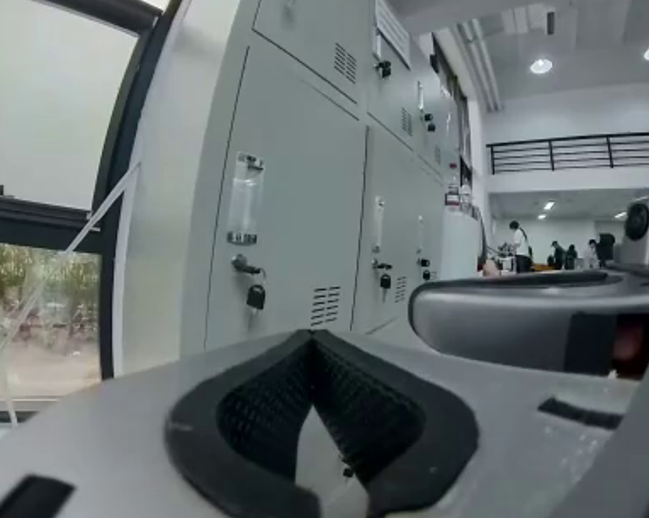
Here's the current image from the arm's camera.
* **distance from camera to pixel 216,180:** 25.5 centimetres
* **est. distance pixel 221,199 to pixel 131,146:** 70.2 centimetres
* **measured depth of pixel 136,216:** 43.8 centimetres
* **pixel 177,75 camera range:** 35.2 centimetres
* **pixel 163,45 camera range:** 62.5 centimetres
